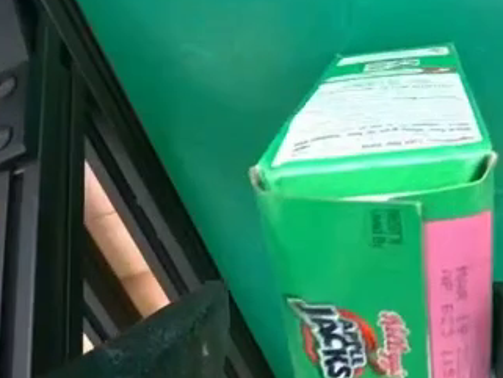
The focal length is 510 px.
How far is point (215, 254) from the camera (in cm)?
23.9
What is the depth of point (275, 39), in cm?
19.1
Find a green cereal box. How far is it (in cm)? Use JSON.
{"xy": [387, 247], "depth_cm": 8.7}
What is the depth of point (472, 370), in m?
0.099
